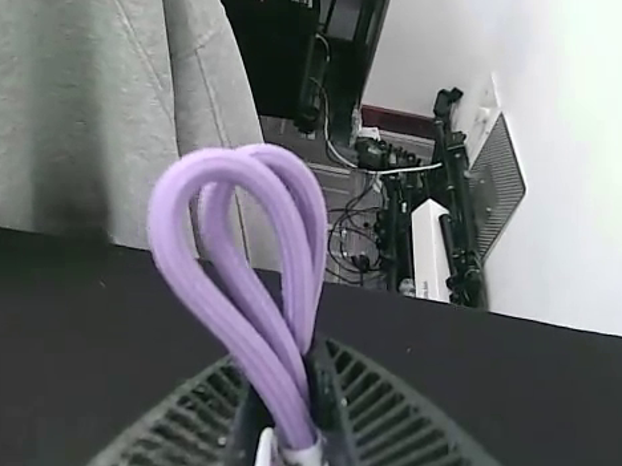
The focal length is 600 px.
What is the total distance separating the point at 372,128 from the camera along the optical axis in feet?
6.235

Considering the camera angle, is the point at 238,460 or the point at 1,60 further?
the point at 1,60

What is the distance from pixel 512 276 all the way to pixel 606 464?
2.623 feet

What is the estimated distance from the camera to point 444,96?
1.727 m

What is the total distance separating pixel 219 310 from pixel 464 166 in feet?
4.822

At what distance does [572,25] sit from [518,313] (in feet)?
1.789

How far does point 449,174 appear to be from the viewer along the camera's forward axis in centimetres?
149.6

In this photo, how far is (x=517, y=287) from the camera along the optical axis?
1.161m

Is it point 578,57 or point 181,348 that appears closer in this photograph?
point 181,348

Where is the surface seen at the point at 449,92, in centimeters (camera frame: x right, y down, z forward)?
(40.1, -40.7, 173.1)

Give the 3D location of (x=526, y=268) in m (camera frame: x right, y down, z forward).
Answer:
(0.412, 0.069, 1.135)

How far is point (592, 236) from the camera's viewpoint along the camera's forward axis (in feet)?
3.065

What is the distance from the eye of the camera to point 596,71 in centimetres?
100.2

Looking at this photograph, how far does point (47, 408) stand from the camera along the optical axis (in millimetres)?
395

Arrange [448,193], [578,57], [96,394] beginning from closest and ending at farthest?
1. [96,394]
2. [578,57]
3. [448,193]

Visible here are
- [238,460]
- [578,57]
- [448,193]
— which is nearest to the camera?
[238,460]

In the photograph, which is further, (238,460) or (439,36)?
(439,36)

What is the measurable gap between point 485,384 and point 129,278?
11.27 inches

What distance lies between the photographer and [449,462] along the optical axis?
0.092 m

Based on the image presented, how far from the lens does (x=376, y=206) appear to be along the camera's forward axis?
1635 mm

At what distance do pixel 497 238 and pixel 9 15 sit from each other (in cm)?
105.2

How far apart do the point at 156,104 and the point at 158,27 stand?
0.203 feet

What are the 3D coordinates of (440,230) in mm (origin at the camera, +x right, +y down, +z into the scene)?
(292, -6, 1345)
